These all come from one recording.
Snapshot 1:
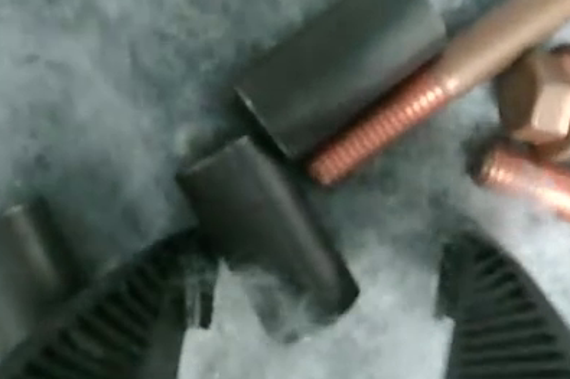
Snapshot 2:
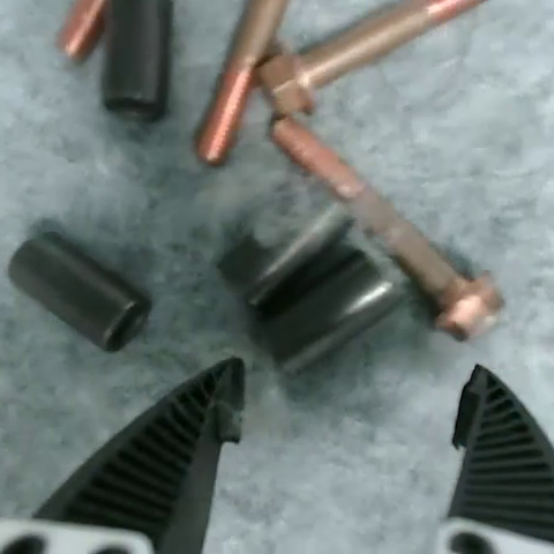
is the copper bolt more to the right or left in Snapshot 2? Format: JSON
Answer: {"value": "right"}
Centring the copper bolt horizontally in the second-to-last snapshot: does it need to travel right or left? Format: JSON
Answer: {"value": "left"}
